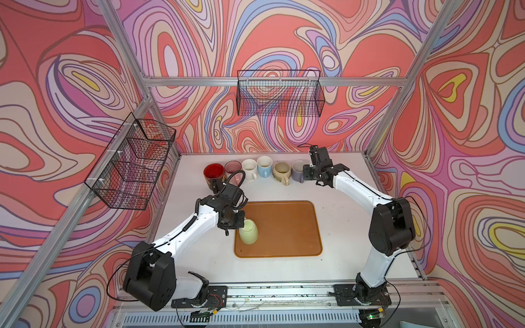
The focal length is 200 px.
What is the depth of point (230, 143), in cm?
121.2
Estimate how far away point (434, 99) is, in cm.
78.3
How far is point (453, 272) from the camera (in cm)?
71.3
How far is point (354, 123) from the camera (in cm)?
112.4
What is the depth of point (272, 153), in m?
1.27
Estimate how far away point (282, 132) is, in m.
1.17
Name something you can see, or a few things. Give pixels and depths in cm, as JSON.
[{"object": "beige ceramic teapot", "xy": [282, 169], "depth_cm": 111.0}]
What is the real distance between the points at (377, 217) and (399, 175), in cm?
63.8
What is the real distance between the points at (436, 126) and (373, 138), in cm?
42.2
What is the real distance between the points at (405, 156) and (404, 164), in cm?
3.7
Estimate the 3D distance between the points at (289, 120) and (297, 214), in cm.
51.1
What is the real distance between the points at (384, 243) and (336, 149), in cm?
84.6
